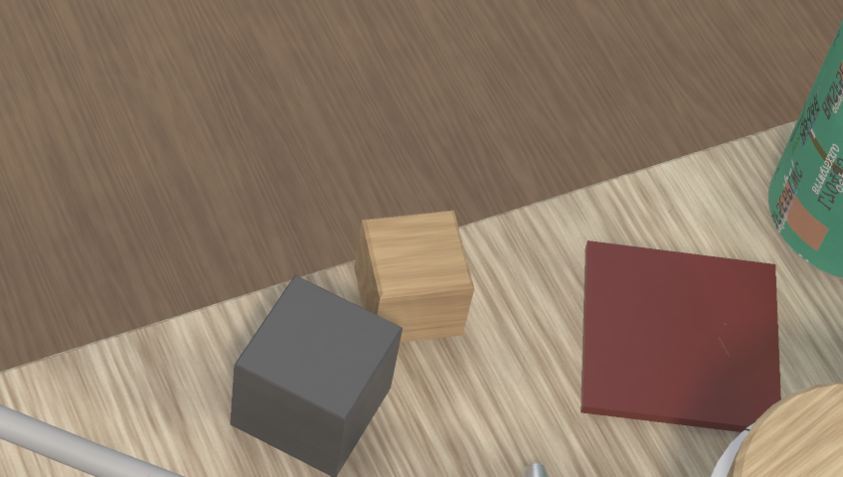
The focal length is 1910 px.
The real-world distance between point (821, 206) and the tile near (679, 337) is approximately 70 millimeters.
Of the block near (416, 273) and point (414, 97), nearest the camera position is the block near (416, 273).
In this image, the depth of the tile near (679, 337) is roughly 689 millimeters.
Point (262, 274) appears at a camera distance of 1727 millimeters.
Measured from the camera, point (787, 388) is 687 millimeters away.
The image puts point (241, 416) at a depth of 644 millimeters.
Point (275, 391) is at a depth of 620 millimeters.
